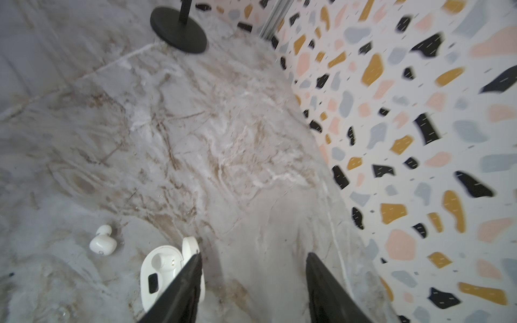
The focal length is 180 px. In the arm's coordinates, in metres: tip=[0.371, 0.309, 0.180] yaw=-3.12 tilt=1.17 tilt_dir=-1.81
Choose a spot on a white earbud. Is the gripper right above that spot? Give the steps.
White earbud: pixel (103, 245)
Where the gripper would land: (180, 284)
Offset right in the image ≈ -0.081 m
Offset up in the image ≈ 0.028 m
Image right, in the arm's axes = (cos(yaw), sin(yaw)) = (cos(-3.12), sin(-3.12)) = (-1.000, -0.022)
Image up, in the arm's axes = (-sin(yaw), cos(yaw)) = (0.022, -1.000)
Move = offset right · image right + offset up · image up = -0.081 · (-1.000, -0.022) + 0.028 · (0.022, -1.000) = (0.082, -0.026) m
Target = tip + move = (0.371, 0.309) + (0.082, -0.026) = (0.453, 0.283) m
Length of the move = √(0.082² + (-0.026)²) = 0.086 m
Lined up (within 0.02 m)? 0.086 ≥ 0.02, so no
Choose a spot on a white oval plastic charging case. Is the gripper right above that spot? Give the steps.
White oval plastic charging case: pixel (164, 263)
Where the gripper would land: (180, 284)
Offset right in the image ≈ -0.025 m
Offset up in the image ≈ 0.017 m
Image right, in the arm's axes = (cos(yaw), sin(yaw)) = (cos(-3.12), sin(-3.12)) = (-1.000, -0.022)
Image up, in the arm's axes = (-sin(yaw), cos(yaw)) = (0.022, -1.000)
Move = offset right · image right + offset up · image up = -0.025 · (-1.000, -0.022) + 0.017 · (0.022, -1.000) = (0.025, -0.016) m
Target = tip + move = (0.371, 0.309) + (0.025, -0.016) = (0.396, 0.293) m
Length of the move = √(0.025² + (-0.016)²) = 0.030 m
Lined up (within 0.02 m)? 0.030 ≥ 0.02, so no
